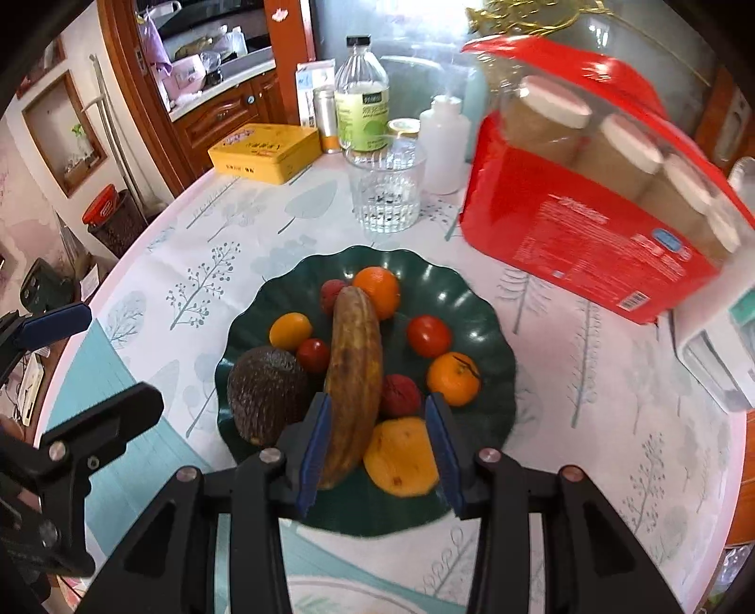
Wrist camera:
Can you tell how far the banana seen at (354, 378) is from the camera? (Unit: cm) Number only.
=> 16.9
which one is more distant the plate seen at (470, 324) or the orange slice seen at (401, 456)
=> plate
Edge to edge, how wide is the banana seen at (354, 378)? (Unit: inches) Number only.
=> 1.4
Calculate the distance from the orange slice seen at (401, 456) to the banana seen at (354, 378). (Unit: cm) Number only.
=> 5.5
